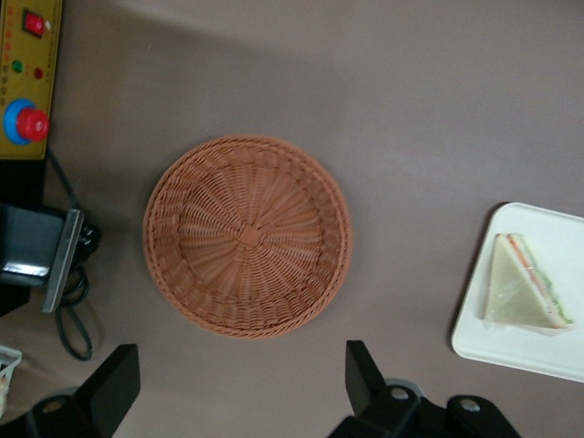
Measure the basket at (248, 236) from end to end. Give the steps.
Physical span ≈ 29.3 cm
Opposite edges: (144, 237), (351, 237)
Span in the image = 351 - 144 = 207 px
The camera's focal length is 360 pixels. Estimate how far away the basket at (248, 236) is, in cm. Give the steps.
Distance = focal length * physical span / span in the image = 360 * 29.3 / 207 = 51.0 cm
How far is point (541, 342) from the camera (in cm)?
59.0
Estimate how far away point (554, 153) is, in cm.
53.6
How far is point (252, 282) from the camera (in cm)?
55.6
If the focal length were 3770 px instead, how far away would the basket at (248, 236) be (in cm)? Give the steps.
Distance = focal length * physical span / span in the image = 3770 * 29.3 / 207 = 533.6 cm
